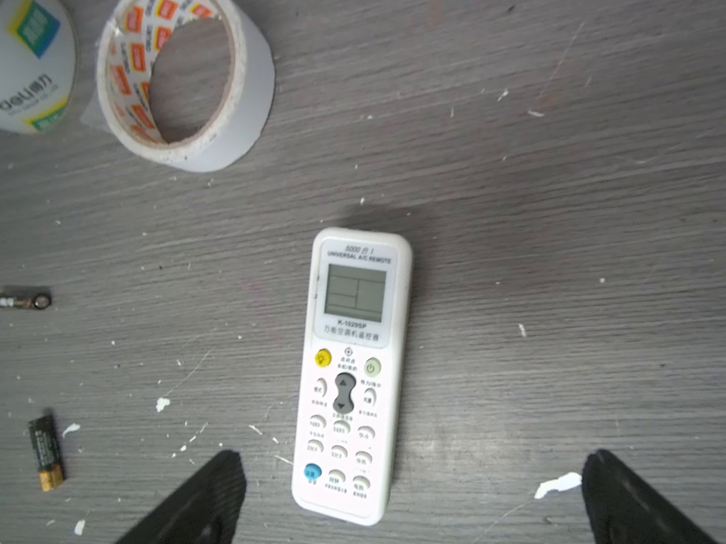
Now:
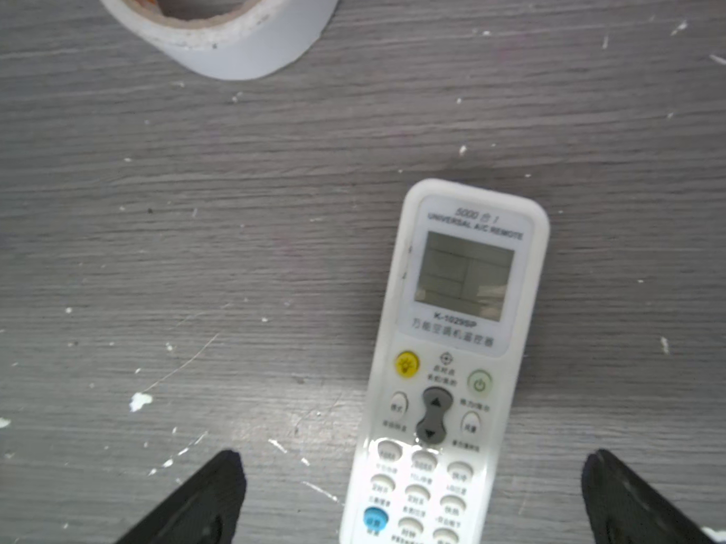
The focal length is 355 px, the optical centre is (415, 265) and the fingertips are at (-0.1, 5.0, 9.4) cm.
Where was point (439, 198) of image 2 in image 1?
[333, 240]
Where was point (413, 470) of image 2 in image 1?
[334, 434]
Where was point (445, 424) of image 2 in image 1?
[352, 399]
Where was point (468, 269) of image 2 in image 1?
[359, 287]
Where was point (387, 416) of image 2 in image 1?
[314, 396]
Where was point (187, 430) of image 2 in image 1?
[194, 422]
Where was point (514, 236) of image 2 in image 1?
[385, 261]
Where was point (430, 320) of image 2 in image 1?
[335, 325]
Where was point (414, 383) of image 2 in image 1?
[329, 371]
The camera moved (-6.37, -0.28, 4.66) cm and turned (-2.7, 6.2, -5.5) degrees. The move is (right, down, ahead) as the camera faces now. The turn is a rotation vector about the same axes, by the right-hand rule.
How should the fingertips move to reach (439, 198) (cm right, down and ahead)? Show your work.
In image 1: (333, 240)
Lens distortion: small
Corrected for the turn = (333, 240) rotated by (2.7, -6.2, 5.5) degrees = (295, 212)
Parallax in x = 295 - 439 = -144 px
Pixels from centre = 295 - 415 = -120 px
Depth = (focal length * move right - pixels from centre * move ahead) / parallax = (355 * (-6.37) - (-120) * 4.66) / (-144) = (-2261.35 - (-559.2)) / (-144) = -1702.15 / (-144) = 11.8 cm
Right of the camera = (x - centre x) * depth / focal length = (439 - 415) * 11.8 / 355 = 0.8 cm
Down from the camera = (y - centre y) * depth / focal length = (198 - 265) * 11.8 / 355 = -2.2 cm
Offset = (right, down, depth) - fingertips = (0.8, -2.2, 11.8) - (-0.1, 5.0, 9.4) = (0.9, -7.2, 2.4) cm
Between the fingers? no
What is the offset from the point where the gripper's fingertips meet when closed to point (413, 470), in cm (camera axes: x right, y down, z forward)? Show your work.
In image 1: (334, 434)
Lens distortion: small
Corrected for the turn = (334, 434) rotated by (2.7, -6.2, 5.5) degrees = (279, 409)
Parallax in x = 279 - 413 = -134 px
Pixels from centre = 279 - 415 = -136 px
Depth = (focal length * move right - pixels from centre * move ahead) / parallax = (355 * (-6.37) - (-136) * 4.66) / (-134) = (-2261.35 - (-633.76)) / (-134) = -1627.59 / (-134) = 12.1 cm
Right of the camera: about -0.1 cm
Down from the camera: about 6.5 cm
Offset = (right, down, depth) - fingertips = (-0.1, 6.5, 12.1) - (-0.1, 5.0, 9.4) = (0.0, 1.5, 2.7) cm
Between the fingers? no
